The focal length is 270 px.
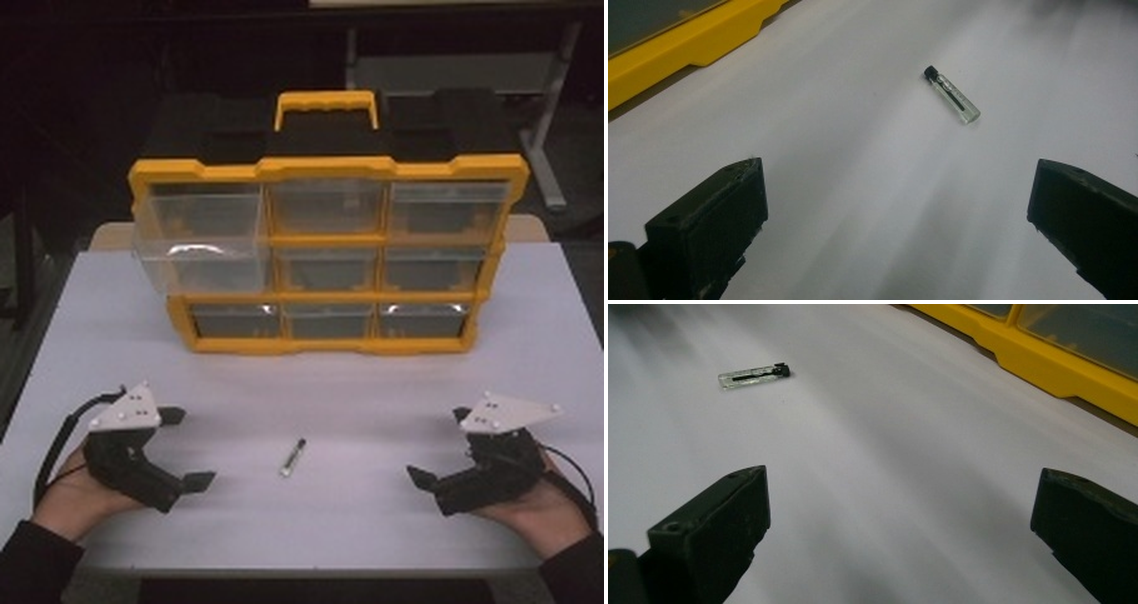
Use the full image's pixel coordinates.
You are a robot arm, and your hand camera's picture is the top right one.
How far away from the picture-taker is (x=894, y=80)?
0.202 meters

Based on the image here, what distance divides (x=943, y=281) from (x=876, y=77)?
141mm

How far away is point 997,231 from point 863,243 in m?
0.071

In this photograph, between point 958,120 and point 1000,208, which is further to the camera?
point 958,120

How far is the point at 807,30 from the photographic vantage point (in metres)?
0.227

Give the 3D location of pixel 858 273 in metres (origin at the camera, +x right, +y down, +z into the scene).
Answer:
(-0.007, 0.058, 0.128)

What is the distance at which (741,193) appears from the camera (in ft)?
0.242

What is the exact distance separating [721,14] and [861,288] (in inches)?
7.76

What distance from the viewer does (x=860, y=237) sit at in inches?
5.39

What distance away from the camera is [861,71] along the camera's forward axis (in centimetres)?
20.4

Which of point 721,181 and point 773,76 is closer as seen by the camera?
point 721,181

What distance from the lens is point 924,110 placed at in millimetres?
187

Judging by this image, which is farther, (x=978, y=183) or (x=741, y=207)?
(x=978, y=183)

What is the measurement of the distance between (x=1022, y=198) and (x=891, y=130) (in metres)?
0.087

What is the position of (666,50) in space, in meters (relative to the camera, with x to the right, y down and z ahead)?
(-0.125, -0.060, 0.163)

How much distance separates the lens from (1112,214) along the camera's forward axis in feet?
0.213

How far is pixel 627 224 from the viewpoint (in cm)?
13.1
